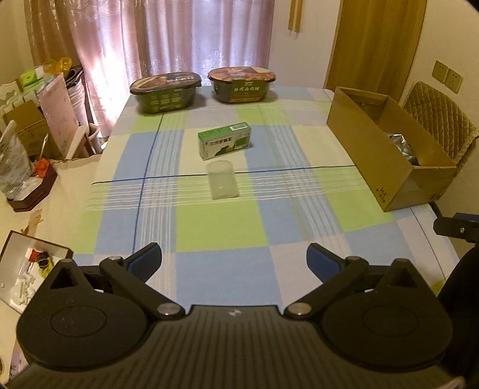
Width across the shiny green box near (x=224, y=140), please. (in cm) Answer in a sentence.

The estimated width of the shiny green box near (x=224, y=140) is 6.2 centimetres.

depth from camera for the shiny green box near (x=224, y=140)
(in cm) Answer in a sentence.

The shiny green box near (x=224, y=140) has a depth from the camera of 46.9 centimetres.

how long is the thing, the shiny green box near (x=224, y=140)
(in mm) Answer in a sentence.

The length of the shiny green box near (x=224, y=140) is about 120 millimetres.

